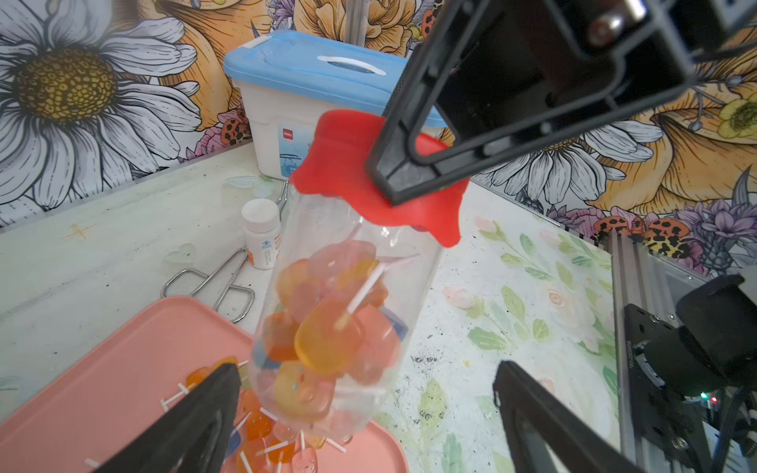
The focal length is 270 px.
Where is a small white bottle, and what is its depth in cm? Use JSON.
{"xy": [258, 211], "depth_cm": 31.7}
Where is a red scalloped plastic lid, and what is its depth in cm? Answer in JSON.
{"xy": [332, 173], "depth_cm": 8.7}
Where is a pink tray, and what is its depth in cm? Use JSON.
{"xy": [98, 406], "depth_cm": 23.2}
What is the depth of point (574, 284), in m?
0.44
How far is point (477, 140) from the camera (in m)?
0.08
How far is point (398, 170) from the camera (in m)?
0.08
